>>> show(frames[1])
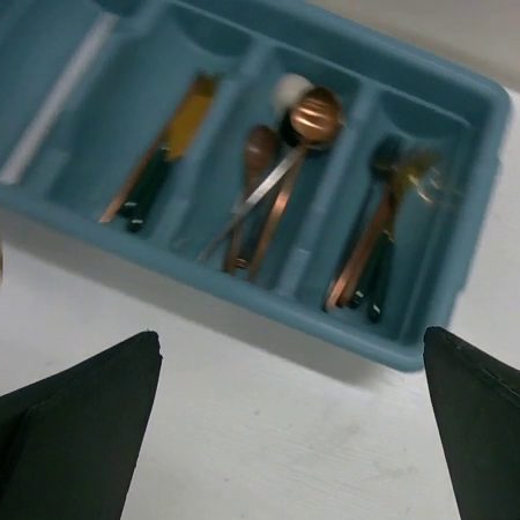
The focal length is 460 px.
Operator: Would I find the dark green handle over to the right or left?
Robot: right
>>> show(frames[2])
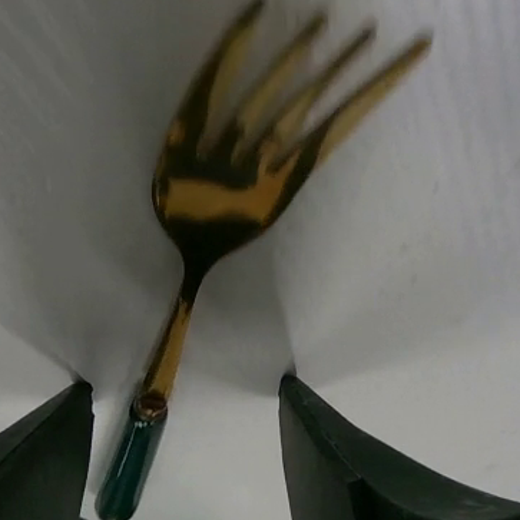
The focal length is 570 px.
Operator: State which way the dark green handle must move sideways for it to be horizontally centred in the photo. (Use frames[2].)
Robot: right
